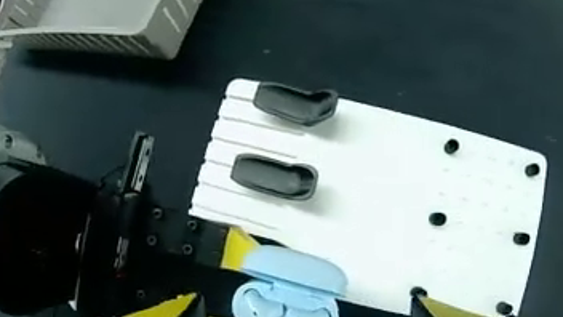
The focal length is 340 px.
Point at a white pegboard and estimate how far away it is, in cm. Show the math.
Location: (387, 173)
Edge pixels: (345, 297), (391, 112)
Span in the image = sqrt((391 - 345)^2 + (297 - 112)^2) = 191 px
True span: about 15.6 cm
Depth = focal length * true span / span in the image = 340 * 15.6 / 191 = 27.8 cm
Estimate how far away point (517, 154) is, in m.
0.256
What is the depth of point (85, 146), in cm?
31.2
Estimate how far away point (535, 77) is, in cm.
27.3
